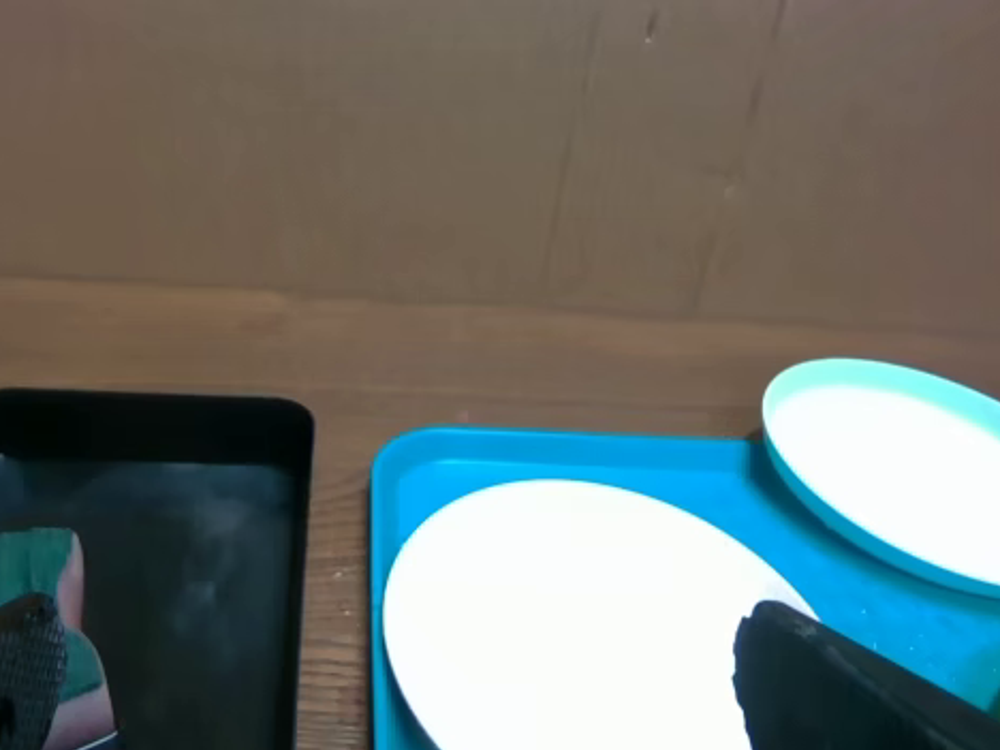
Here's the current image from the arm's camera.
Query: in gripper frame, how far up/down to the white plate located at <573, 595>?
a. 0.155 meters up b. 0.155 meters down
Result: b
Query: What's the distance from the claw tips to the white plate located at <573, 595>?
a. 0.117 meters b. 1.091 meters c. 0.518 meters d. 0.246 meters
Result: d
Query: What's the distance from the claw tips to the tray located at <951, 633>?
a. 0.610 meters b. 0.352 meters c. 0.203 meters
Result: b
